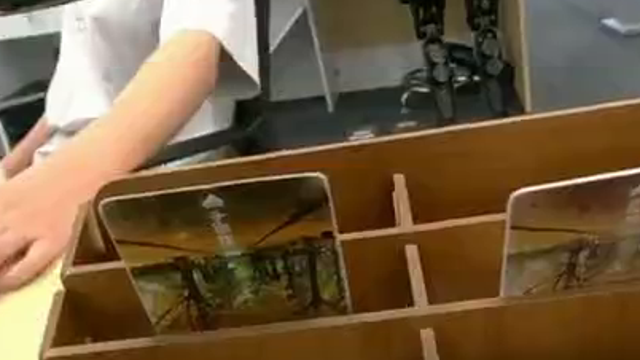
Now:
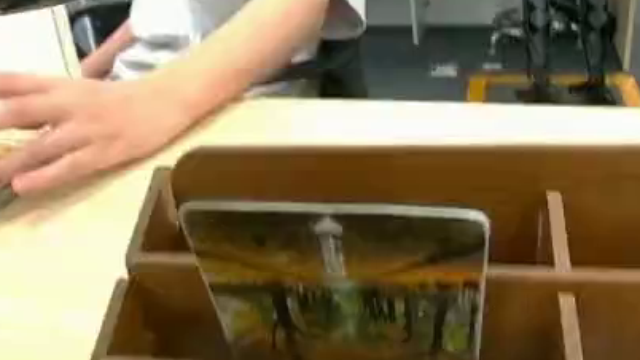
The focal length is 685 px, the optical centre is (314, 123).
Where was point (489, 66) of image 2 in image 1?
[404, 124]
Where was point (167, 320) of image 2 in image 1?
[103, 324]
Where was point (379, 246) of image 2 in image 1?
[253, 213]
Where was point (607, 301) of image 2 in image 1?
[441, 246]
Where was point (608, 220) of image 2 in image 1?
[445, 192]
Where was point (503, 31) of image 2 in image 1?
[413, 89]
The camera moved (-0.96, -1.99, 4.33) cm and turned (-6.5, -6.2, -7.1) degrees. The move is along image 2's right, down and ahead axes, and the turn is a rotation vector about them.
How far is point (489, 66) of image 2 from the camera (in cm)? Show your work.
Match in image 1: (404, 124)
Lens distortion: small
Without the rotation = (404, 124) rotated by (6.5, 6.2, 7.1) degrees = (485, 61)
Shift in y = 61 − 66 = -5 px, too small to triangulate
Depth by eye ≈ 242.0 cm
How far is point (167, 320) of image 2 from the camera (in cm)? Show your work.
Match in image 1: (103, 324)
Lens distortion: small
Without the rotation = (103, 324) rotated by (6.5, 6.2, 7.1) degrees = (169, 216)
Shift in y = 216 − 320 = -104 px
Pixels from centre = 216 − 123 = 93 px
Depth = (focal length × move down − pixels from centre × move ahead) ÷ shift = (685 × (-1.99) − 93 × 4.33) ÷ (-104) = (-1363.15 − 402.69) ÷ (-104) = -1765.84 ÷ (-104) = 17.0 cm
